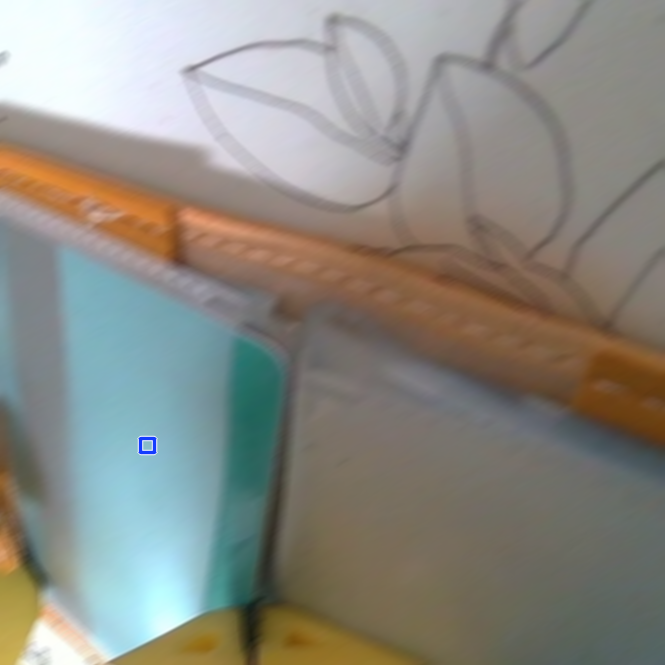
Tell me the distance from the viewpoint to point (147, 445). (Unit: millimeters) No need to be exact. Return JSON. {"estimate_mm": 88}
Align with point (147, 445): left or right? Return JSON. {"estimate": "left"}
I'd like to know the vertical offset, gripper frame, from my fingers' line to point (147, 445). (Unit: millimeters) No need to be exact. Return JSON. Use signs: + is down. {"down_mm": -28}
